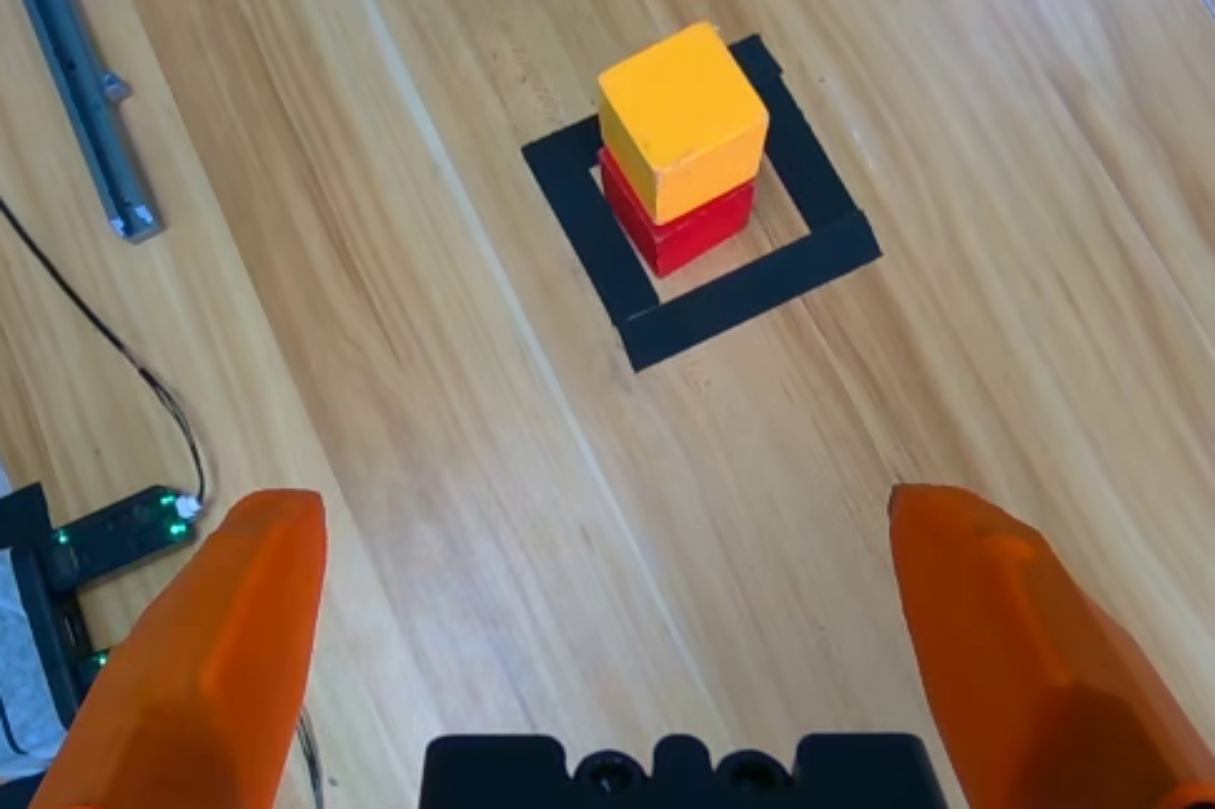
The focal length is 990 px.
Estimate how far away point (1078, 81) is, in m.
0.369
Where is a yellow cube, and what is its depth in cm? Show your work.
Location: (680, 108)
Opposite edges: (644, 50), (721, 193)
Size in pixels = sqrt((721 - 644)**2 + (193 - 50)**2) = 162 px
True size ~ 5.1 cm
Distance = focal length * true size / size in pixels = 990 * 5.1 / 162 = 31.2 cm
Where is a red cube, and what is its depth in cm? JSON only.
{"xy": [675, 244], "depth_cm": 34.8}
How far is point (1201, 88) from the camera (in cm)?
36.4
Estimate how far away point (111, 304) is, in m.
0.391
